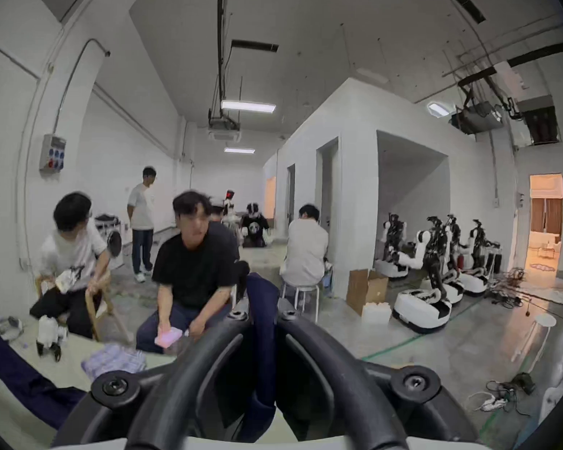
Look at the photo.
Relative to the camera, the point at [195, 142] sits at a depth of 819 centimetres.
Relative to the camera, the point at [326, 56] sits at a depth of 424 centimetres.
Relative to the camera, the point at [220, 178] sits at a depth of 853 centimetres.
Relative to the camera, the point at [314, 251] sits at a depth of 188 centimetres.
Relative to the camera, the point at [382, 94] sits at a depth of 245 centimetres.
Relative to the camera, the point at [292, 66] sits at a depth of 484 centimetres.
